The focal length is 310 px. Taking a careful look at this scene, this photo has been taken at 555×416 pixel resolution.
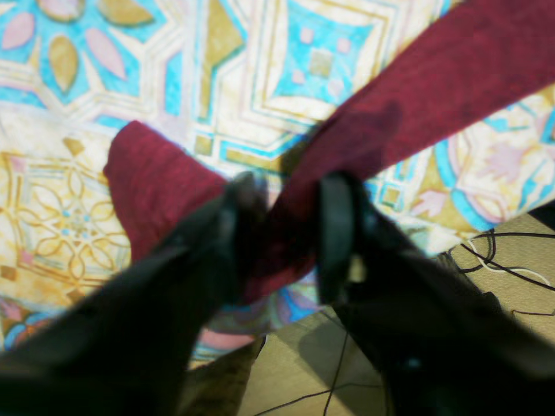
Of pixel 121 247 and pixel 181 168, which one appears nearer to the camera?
pixel 181 168

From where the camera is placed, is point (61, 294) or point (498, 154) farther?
point (61, 294)

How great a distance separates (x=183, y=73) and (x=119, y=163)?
0.042 meters

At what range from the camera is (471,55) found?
99 millimetres

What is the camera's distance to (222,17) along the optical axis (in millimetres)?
107

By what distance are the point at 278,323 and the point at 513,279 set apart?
3.752ft

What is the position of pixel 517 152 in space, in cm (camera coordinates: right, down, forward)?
(8.8, -2.0, 11.0)

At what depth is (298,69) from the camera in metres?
0.110

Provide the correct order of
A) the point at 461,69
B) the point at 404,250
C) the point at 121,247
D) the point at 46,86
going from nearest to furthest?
the point at 404,250 → the point at 461,69 → the point at 46,86 → the point at 121,247

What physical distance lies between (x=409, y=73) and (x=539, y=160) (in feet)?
0.194

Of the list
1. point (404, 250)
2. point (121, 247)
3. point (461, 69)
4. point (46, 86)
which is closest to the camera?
point (404, 250)

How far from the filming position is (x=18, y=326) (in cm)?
16.5

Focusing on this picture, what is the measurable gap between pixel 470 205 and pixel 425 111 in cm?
4.4

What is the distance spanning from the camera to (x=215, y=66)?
0.113 meters

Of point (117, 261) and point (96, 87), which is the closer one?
point (96, 87)

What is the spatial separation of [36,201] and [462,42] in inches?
6.88

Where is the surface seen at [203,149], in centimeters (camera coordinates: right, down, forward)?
(-2.8, -2.2, 12.3)

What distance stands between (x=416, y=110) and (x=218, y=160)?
7.4cm

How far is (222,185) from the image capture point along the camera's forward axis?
0.391 ft

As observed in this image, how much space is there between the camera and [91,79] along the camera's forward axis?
118mm

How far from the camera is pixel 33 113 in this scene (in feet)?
0.409

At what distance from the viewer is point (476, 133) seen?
0.109 m

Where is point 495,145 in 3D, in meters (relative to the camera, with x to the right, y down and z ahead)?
(0.079, -0.023, 0.110)
